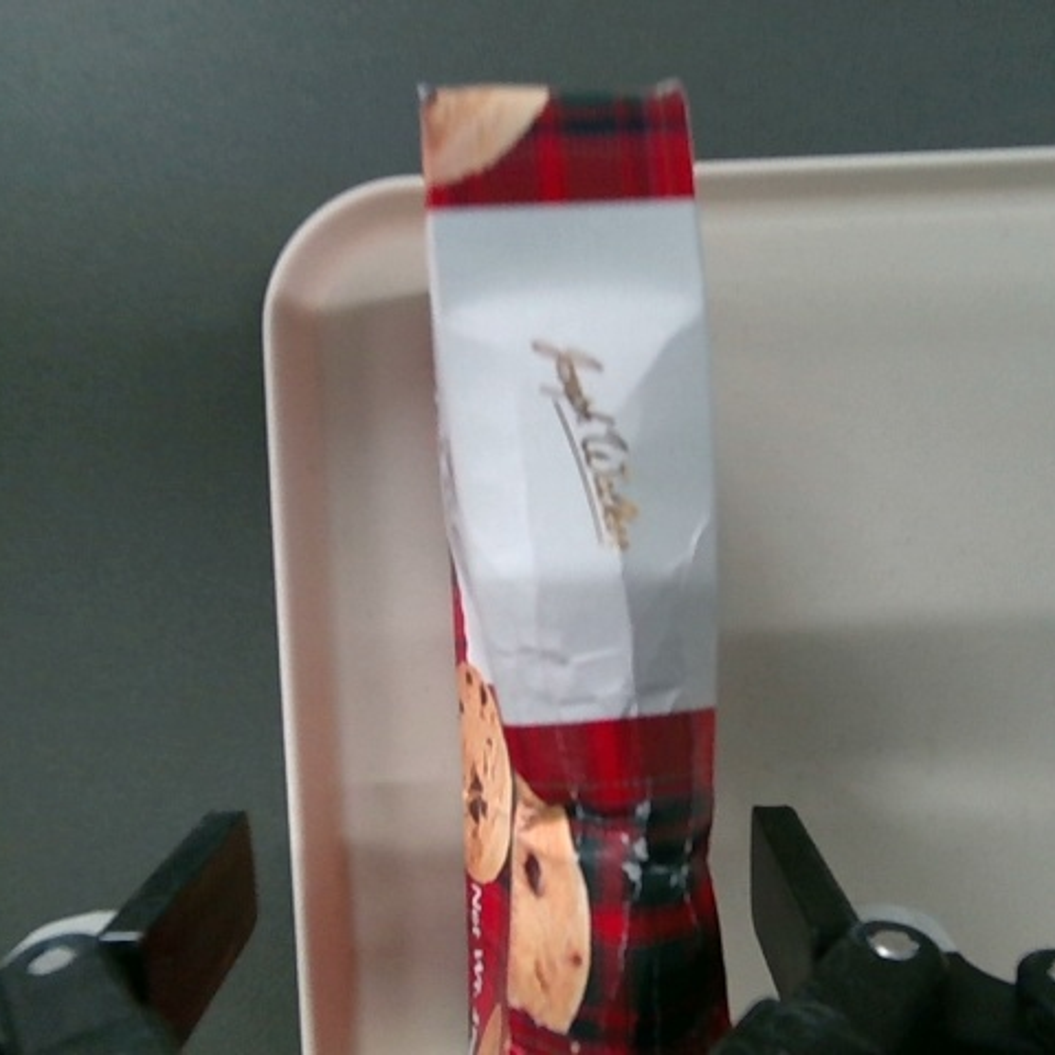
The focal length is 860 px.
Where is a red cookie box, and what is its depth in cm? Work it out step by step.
Location: (574, 530)
Opposite edges: (455, 577), (714, 563)
Span in the image = sqrt((714 - 455)^2 + (577 - 563)^2) = 259 px
True span ≈ 3.3 cm
Depth = focal length * true span / span in the image = 860 * 3.3 / 259 = 11.0 cm
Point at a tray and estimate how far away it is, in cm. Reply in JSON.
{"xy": [948, 440], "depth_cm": 20.1}
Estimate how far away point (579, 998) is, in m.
0.108
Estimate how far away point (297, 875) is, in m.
0.177
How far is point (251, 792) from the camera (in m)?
0.184
